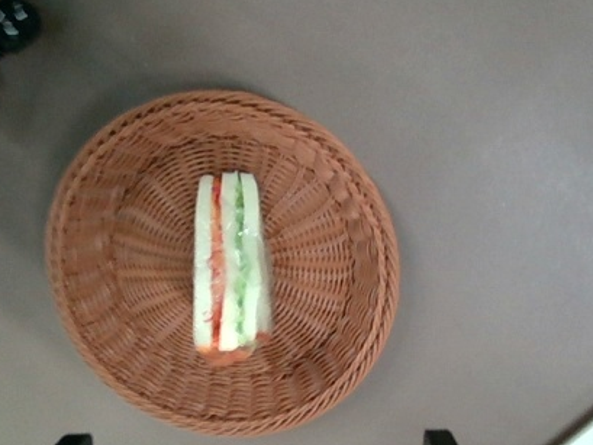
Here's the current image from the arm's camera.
What's the grasp width for the sandwich at pixel (x=228, y=264)? Report lengths in cm. No need to be exact. Format: JSON

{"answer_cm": 6}

